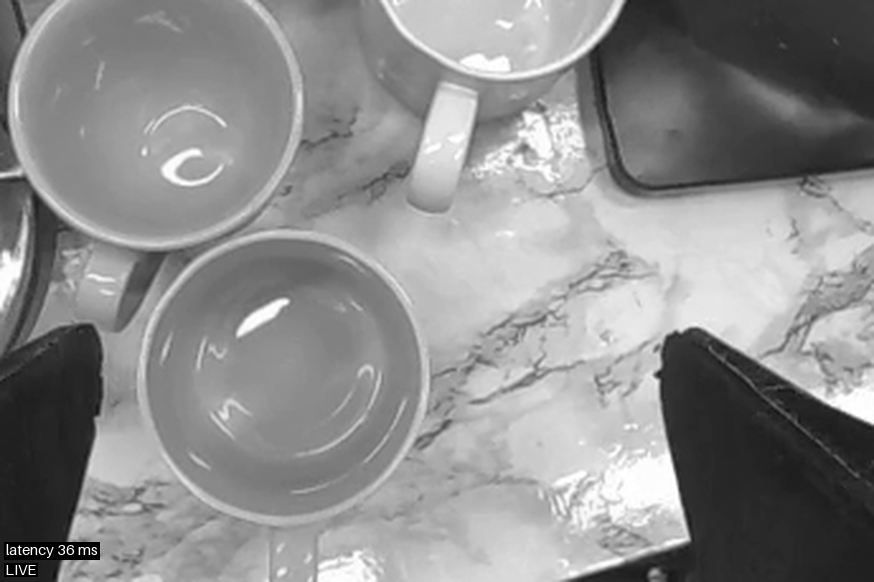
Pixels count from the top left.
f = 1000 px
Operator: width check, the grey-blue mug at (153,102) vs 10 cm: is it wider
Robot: No
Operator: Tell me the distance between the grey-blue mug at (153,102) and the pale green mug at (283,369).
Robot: Roughly 11.1 cm
